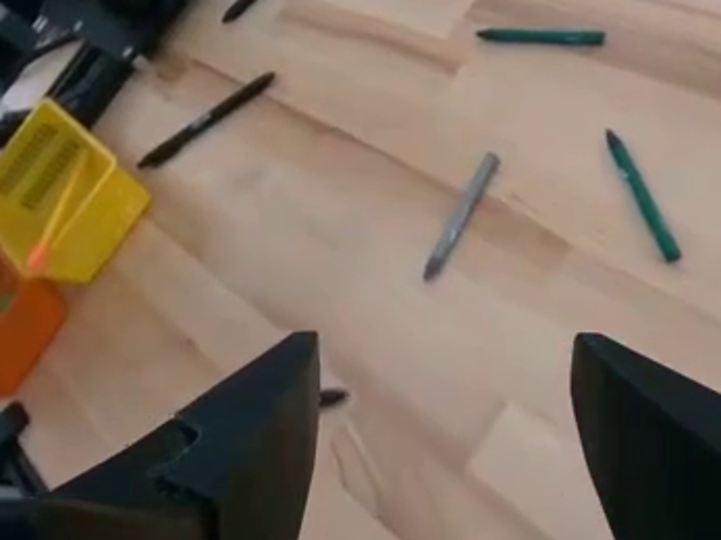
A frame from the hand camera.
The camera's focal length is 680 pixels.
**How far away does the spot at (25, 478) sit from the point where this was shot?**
522 millimetres

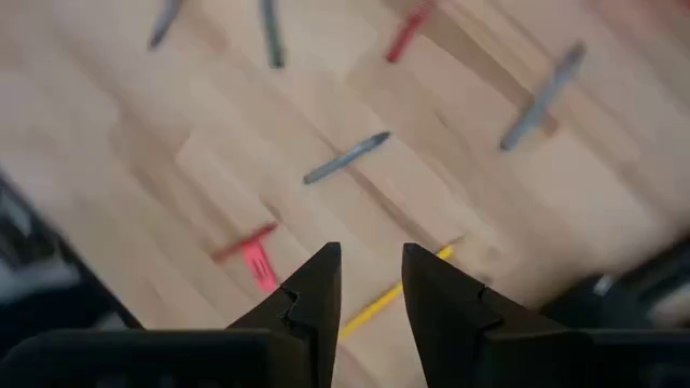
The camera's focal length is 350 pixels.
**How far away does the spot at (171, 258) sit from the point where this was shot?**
393 millimetres

